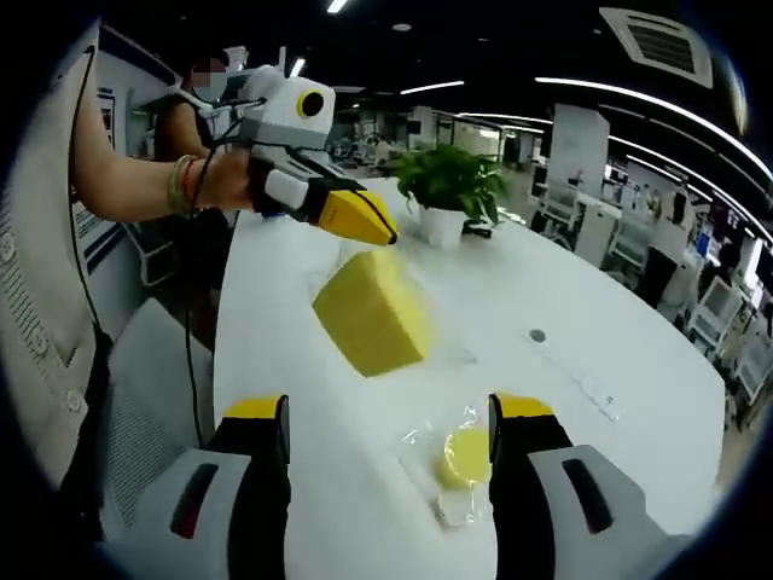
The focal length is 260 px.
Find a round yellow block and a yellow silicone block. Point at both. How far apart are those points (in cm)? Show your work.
Round yellow block: pixel (463, 465), depth ≈ 22.9 cm
Yellow silicone block: pixel (371, 311), depth ≈ 18.3 cm
Difference in the image plane ≈ 21.0 cm
Depth difference = 22.9 - 18.3 = 4.6 cm
Straight-line distance = √(difference in the image plane² + depth difference²) = √(21.0² + 4.6²) = 21.5 cm
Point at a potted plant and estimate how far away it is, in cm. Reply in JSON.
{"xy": [454, 184], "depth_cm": 64.5}
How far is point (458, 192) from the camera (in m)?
0.653
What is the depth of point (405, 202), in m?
1.259
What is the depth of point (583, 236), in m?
2.278
